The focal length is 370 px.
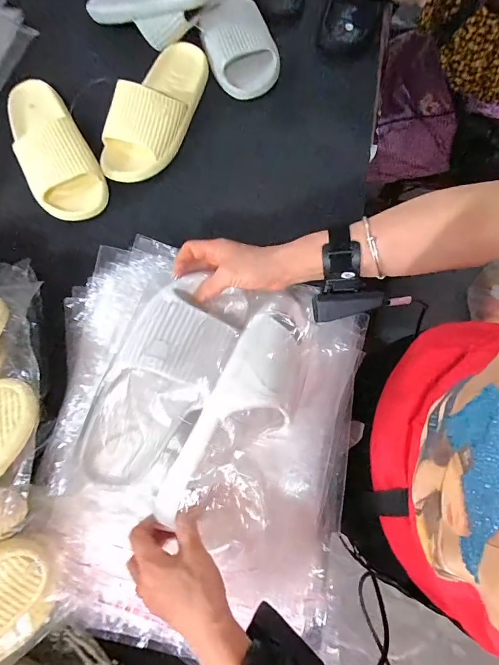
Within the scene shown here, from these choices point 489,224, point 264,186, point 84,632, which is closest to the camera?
point 489,224

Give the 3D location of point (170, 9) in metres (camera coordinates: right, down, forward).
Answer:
(-0.120, -0.494, 0.565)

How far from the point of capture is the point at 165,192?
630mm

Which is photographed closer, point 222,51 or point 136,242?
point 136,242

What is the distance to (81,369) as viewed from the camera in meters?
0.455

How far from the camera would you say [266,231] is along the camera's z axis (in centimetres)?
104.9

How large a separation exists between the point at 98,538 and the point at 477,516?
0.381 meters

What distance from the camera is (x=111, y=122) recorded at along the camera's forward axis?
1.824 ft

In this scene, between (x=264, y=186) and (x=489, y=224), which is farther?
(x=264, y=186)

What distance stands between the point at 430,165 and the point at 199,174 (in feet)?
1.973

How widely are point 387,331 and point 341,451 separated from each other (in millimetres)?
223

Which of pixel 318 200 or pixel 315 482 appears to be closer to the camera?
pixel 315 482

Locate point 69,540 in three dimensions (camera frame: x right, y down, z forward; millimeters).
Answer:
(-193, 223, 397)

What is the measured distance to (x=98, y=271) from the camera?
469 mm

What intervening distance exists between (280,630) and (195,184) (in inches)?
25.21

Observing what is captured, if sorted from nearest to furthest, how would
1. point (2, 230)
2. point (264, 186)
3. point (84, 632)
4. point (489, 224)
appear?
point (489, 224) < point (84, 632) < point (2, 230) < point (264, 186)

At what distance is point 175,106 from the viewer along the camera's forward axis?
580 millimetres

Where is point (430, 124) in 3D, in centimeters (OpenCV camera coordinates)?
(41.5, -47.7, 84.8)

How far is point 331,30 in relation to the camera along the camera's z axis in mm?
696

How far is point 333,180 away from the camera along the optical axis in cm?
95.4

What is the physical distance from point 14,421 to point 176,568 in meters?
0.196

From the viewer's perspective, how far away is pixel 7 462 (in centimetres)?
32.2

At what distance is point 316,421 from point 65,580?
32.5 cm
